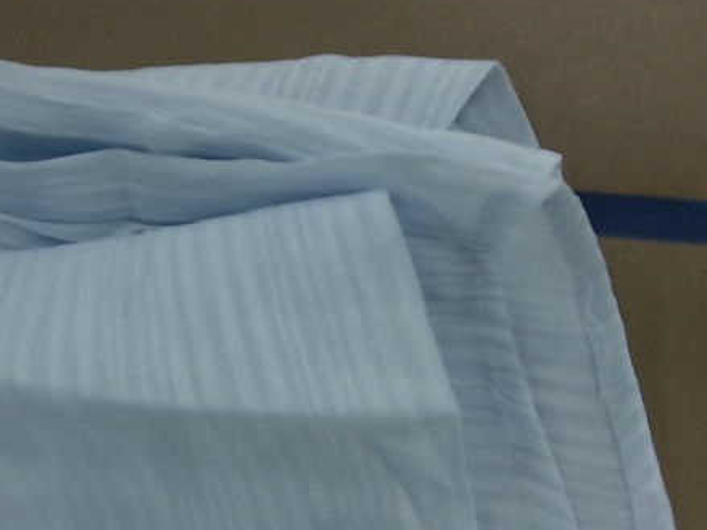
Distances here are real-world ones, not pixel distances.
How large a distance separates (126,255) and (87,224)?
0.048 feet

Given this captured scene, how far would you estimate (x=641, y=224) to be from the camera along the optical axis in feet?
0.566

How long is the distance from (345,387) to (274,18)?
88 mm

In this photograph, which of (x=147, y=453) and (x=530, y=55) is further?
(x=530, y=55)

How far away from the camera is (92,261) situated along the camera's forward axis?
158 millimetres

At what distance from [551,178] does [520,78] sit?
0.029 m

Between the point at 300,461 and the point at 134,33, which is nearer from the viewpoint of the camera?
the point at 300,461

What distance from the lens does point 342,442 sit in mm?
153

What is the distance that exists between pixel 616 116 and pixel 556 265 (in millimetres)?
38

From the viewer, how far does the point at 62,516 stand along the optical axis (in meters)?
0.157

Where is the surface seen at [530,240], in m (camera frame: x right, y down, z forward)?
(0.038, -0.005, 0.164)

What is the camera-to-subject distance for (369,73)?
0.163 metres

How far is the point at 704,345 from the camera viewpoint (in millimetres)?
172

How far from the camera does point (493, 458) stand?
6.61 inches

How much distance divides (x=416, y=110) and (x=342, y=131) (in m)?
0.017

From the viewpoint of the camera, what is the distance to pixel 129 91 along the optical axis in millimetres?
160

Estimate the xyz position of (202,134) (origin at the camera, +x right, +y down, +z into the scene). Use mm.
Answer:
(-33, -28, 159)

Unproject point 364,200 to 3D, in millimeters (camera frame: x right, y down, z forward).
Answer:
(2, -14, 156)

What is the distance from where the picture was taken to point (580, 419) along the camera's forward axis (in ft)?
0.557
